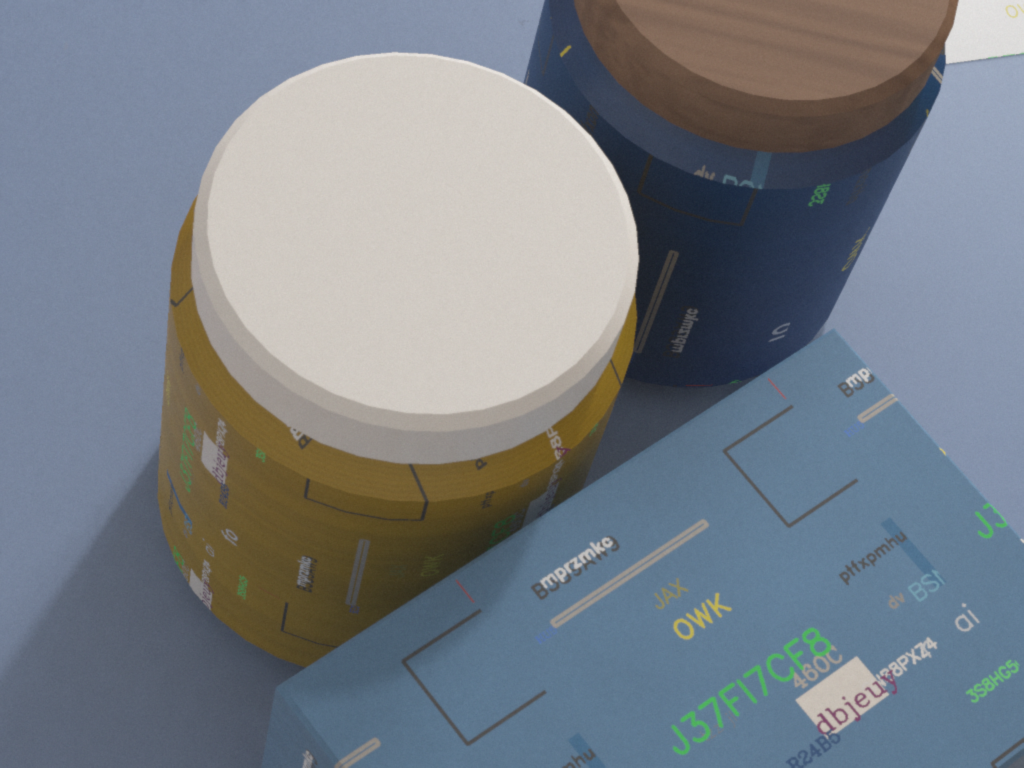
The estimated depth of the jar @ column 385, row 341 from the camera is 40.9 centimetres.
The estimated depth of pixel column 764, row 479 from the camera is 43.4 centimetres.
The estimated depth of pixel column 281, row 642 from the camera is 47.4 centimetres.
